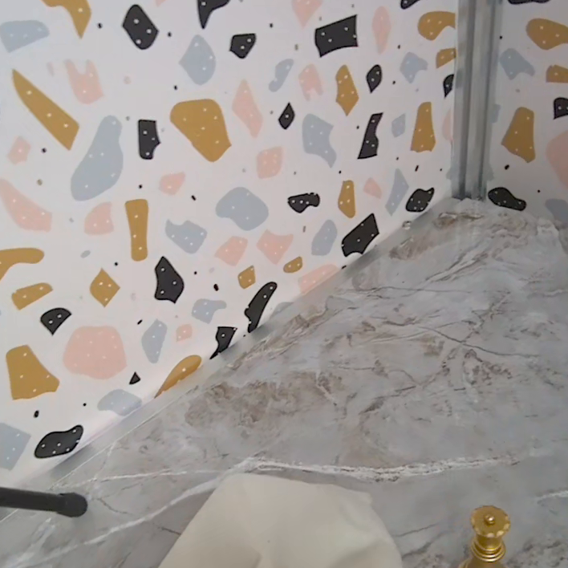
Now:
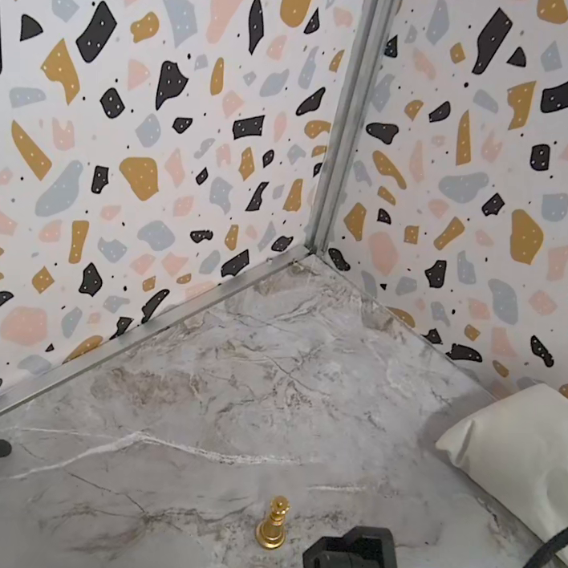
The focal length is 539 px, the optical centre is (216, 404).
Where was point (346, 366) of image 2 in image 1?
[555, 312]
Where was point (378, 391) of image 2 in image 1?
out of view
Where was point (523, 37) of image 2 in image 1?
out of view
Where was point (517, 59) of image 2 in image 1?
out of view
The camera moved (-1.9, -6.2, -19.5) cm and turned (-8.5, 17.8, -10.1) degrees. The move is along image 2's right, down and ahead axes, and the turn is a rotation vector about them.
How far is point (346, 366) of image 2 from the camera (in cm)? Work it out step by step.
Same point in image 1: (555, 312)
Lens distortion: small, but non-square pixels can throw off triangulation
Estimated depth ~ 72.1 cm
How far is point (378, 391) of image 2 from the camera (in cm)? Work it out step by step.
Same point in image 1: out of view, so can't triangulate
Estimated depth ~ 70.2 cm
